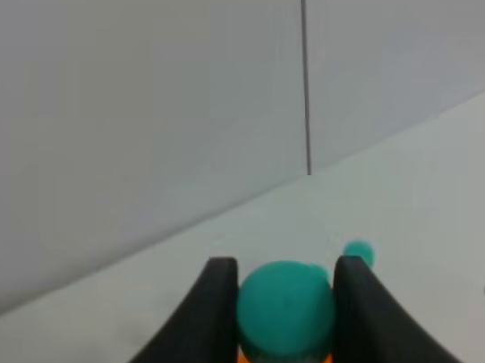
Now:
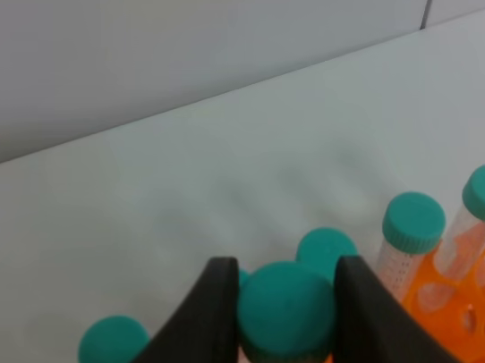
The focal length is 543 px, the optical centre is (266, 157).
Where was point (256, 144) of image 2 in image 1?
hidden
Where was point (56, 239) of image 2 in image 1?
out of view
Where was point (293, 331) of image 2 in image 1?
moved
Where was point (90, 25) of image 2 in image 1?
[91, 226]
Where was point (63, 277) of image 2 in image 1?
out of view
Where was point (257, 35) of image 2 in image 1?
[211, 212]
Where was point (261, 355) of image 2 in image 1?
on the gripper
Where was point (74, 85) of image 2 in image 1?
[81, 268]
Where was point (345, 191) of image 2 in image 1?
hidden
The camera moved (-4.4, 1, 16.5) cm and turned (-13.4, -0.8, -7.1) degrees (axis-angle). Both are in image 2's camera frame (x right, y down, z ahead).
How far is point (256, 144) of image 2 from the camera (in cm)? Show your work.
Same point in image 1: hidden, so can't triangulate
Depth by eye ≈ 41.3 cm
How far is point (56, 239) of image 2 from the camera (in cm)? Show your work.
Same point in image 1: out of view, so can't triangulate
Depth by eye ≈ 35.3 cm
